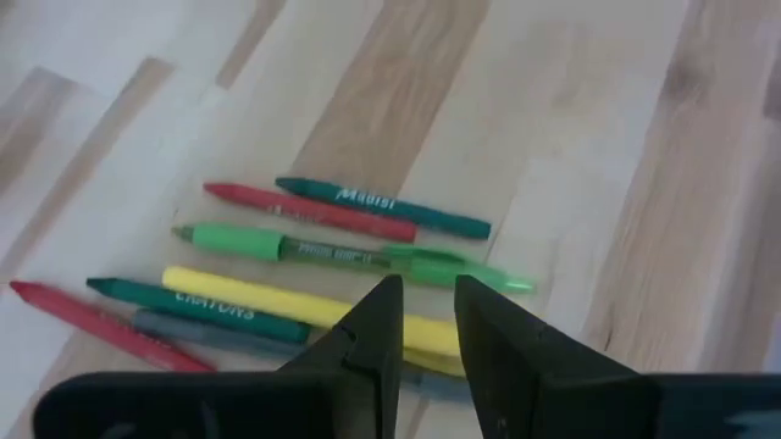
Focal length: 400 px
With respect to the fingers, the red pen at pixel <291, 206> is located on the left.
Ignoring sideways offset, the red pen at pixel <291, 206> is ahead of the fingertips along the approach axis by 0.05 m.
